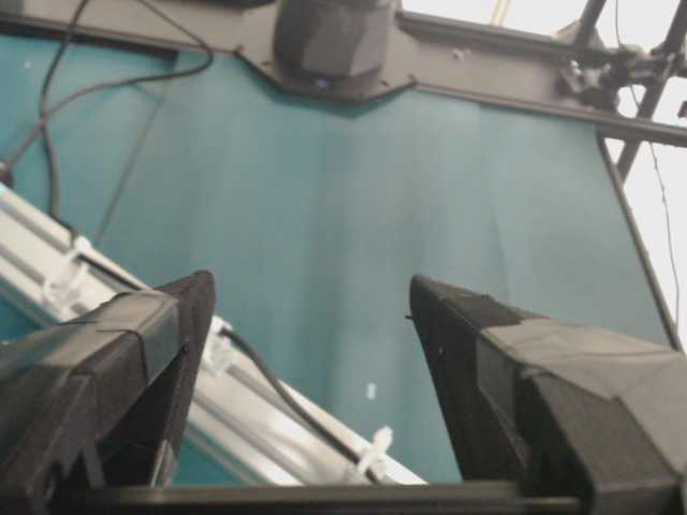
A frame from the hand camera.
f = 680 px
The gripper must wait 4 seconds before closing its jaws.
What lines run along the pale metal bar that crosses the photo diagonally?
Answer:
Straight grooves run along its length.
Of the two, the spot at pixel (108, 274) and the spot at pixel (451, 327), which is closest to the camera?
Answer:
spot at pixel (451, 327)
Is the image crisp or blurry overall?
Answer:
Somewhat blurry
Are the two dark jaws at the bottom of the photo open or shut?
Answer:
Open
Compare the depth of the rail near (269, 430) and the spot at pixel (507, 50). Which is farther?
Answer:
spot at pixel (507, 50)
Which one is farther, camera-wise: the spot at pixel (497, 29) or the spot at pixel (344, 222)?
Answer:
spot at pixel (497, 29)
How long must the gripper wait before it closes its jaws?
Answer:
It must wait 4 seconds.
